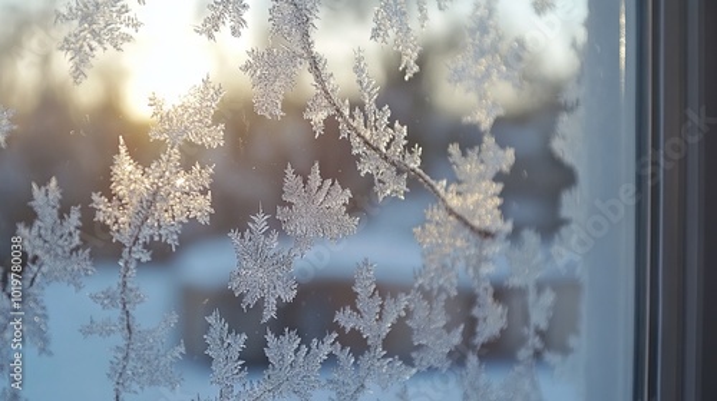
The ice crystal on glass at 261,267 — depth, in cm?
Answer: 34.7 cm
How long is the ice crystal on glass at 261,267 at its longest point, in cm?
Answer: 2.8 cm
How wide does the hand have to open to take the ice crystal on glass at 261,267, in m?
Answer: 0.017 m
